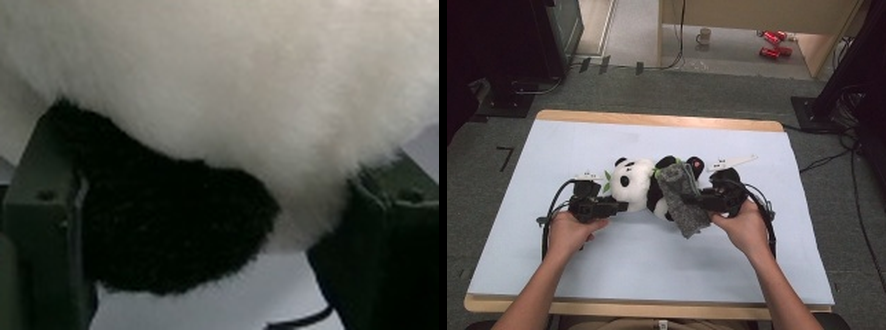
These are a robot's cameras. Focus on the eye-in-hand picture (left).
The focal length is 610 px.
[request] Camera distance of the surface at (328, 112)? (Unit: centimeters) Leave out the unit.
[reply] 7.8
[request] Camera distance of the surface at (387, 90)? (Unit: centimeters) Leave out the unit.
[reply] 7.7
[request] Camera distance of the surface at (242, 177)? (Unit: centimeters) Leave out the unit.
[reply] 8.3
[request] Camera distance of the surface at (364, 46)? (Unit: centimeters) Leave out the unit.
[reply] 7.4
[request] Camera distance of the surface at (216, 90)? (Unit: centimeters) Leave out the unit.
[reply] 7.6
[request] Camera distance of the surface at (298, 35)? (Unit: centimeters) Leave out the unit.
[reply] 7.3
